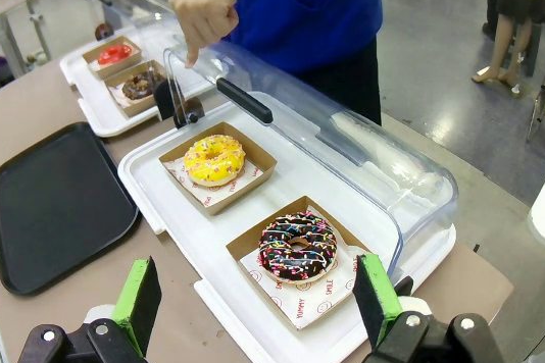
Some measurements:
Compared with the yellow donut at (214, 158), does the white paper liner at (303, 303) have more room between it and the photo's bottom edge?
no
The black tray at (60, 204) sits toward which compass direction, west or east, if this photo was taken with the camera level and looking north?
west
